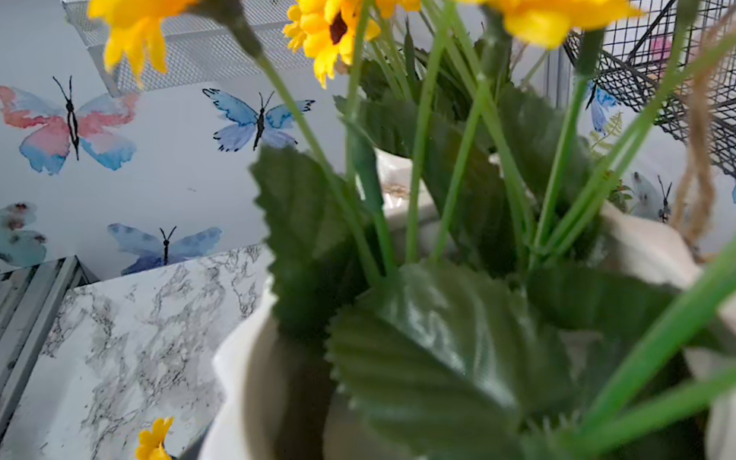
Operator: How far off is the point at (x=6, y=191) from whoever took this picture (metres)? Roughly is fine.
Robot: 0.77
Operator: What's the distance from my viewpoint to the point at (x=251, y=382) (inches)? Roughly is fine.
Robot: 3
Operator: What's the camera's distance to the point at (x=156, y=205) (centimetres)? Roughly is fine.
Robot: 81
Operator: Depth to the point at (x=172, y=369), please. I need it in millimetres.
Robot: 636
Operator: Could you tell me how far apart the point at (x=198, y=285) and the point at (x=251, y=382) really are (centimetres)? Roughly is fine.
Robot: 68
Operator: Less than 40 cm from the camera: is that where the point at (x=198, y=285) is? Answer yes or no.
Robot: No
